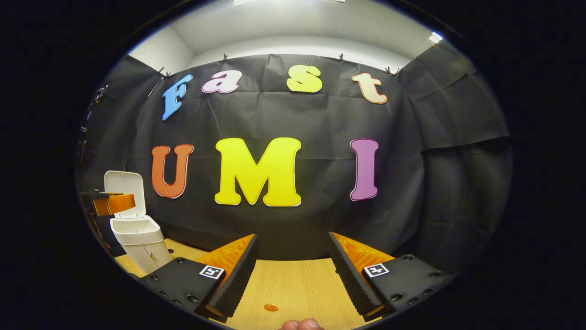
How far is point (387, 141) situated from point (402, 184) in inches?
9.58

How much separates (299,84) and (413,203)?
2.911 ft

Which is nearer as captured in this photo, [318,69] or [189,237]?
[189,237]

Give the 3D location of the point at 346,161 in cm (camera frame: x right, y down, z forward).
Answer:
(20.9, -3.6, 54.5)

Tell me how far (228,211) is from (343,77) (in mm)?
929

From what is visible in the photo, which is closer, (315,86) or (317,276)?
(317,276)

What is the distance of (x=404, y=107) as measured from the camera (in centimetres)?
59.1

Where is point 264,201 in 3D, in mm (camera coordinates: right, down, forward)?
(-107, 132, 517)

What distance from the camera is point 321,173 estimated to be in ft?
1.762

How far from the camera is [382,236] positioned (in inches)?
22.05

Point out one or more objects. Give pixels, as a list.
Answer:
- raised lid (120, 183)
- table (297, 284)
- bin (137, 238)

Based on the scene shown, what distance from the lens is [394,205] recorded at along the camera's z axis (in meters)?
0.557

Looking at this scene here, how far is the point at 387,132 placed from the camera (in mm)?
573

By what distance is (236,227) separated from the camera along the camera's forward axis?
52.4 centimetres

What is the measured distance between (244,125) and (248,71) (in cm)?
37.3

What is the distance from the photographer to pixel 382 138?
0.569m

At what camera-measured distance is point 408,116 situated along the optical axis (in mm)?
585
